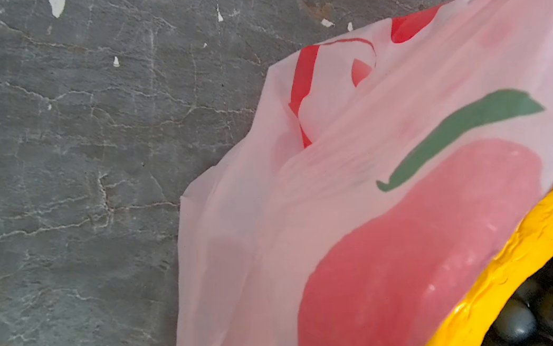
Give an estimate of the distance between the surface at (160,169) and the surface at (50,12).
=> Around 8.1 cm.
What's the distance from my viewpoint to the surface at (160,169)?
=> Around 16.4 cm.
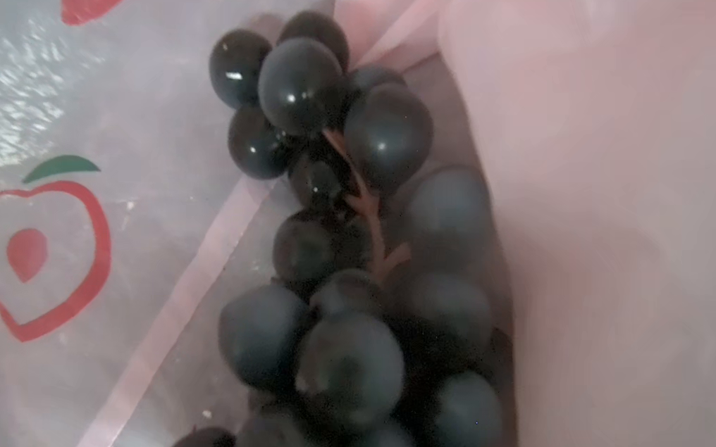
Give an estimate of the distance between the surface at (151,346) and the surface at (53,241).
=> Around 4.6 cm.
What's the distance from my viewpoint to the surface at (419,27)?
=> Around 12.9 cm.
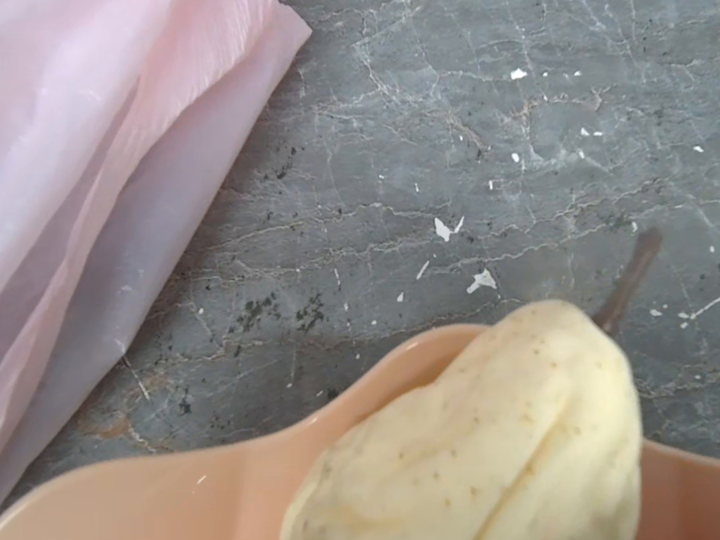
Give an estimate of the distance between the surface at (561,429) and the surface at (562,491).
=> Around 0.9 cm.
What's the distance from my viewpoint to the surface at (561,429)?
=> Around 7.8 cm.
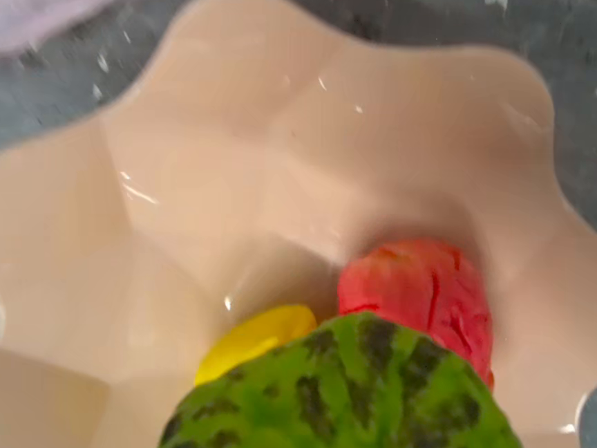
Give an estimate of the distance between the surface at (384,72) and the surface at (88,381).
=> Around 17.0 cm.
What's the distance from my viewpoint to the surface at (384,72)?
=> Around 16.5 cm.
